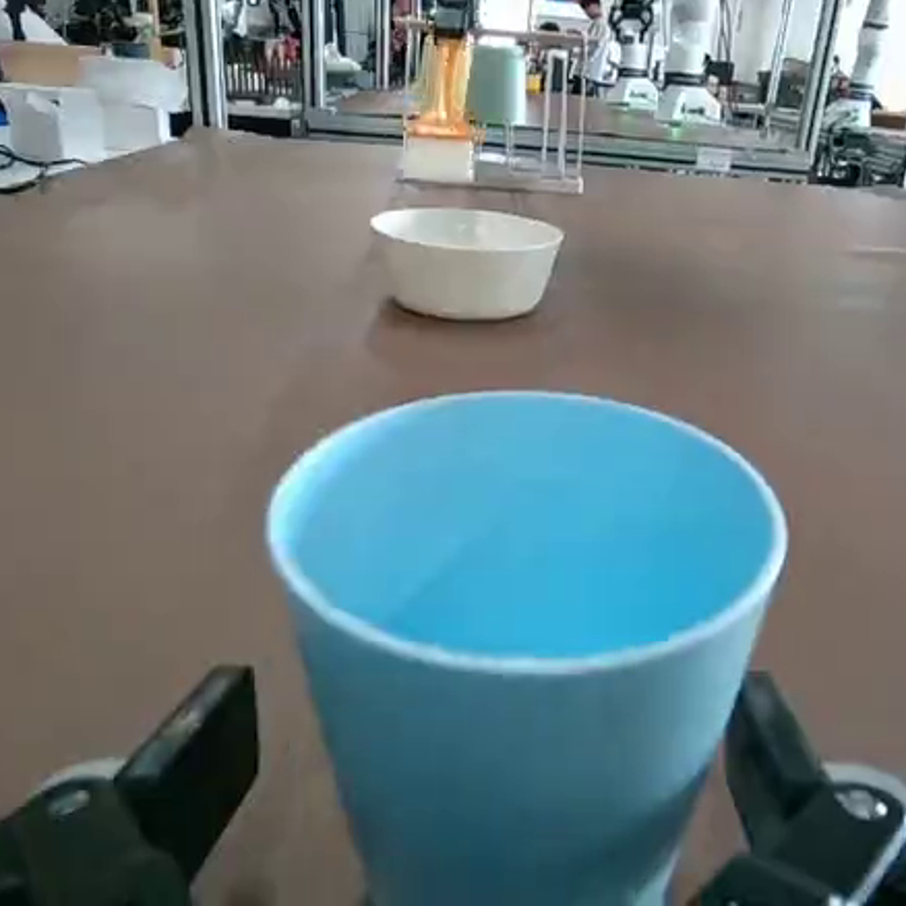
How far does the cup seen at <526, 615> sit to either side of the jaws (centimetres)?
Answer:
Right 0.6 cm.
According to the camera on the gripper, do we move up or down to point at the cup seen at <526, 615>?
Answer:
Up.
